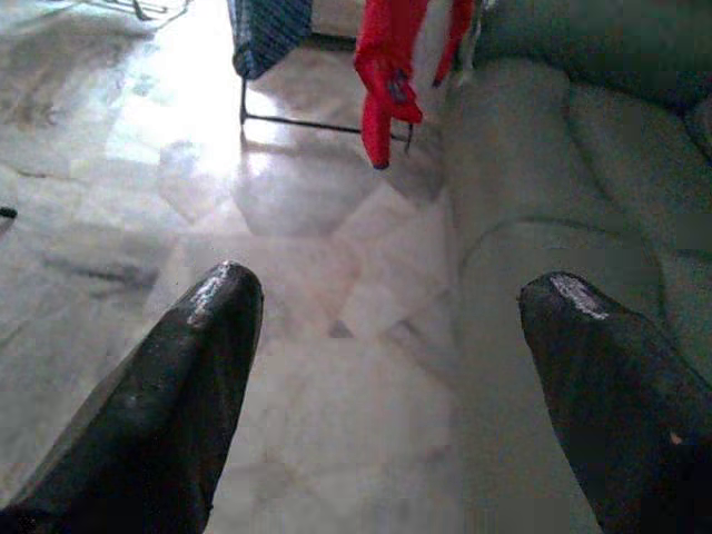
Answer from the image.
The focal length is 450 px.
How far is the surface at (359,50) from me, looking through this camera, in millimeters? 821mm
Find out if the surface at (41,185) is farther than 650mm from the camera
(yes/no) yes
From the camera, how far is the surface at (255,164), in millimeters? 1355mm
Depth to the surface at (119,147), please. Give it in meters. 1.334m
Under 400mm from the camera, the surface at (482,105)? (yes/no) no
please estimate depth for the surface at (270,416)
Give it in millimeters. 830mm
